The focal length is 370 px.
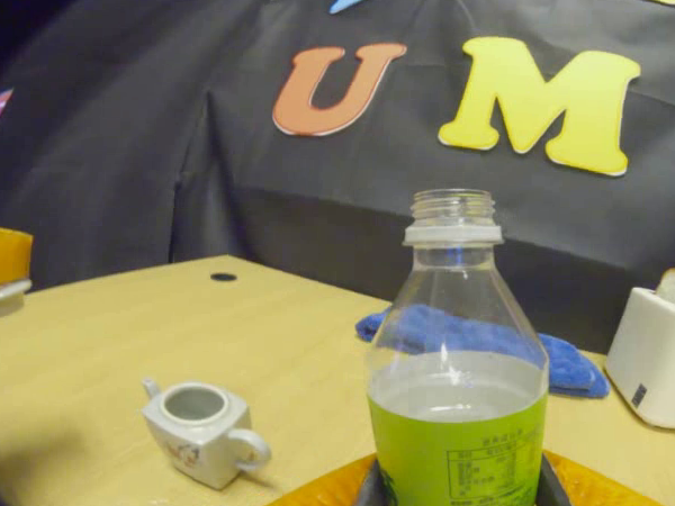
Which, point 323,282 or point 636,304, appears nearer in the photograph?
point 636,304

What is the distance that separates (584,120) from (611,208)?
0.200 metres

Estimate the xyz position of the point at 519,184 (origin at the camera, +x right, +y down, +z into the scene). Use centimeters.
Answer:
(31.1, -14.7, 57.2)

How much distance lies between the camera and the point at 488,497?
0.078 meters

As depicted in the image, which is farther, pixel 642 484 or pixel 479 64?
pixel 479 64

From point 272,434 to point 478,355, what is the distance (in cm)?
25.6

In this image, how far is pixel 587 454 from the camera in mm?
228

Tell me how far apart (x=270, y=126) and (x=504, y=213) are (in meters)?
0.673

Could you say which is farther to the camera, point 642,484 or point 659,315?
point 659,315

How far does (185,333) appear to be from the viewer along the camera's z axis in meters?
0.467

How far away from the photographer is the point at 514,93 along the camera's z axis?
583 millimetres

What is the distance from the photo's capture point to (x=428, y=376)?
0.297ft

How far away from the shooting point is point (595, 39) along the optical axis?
0.486m

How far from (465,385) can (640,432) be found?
0.381 metres

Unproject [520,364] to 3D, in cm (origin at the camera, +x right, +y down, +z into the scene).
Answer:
(5.0, 3.6, 8.6)

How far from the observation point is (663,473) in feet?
0.549

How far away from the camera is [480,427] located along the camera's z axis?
0.079m
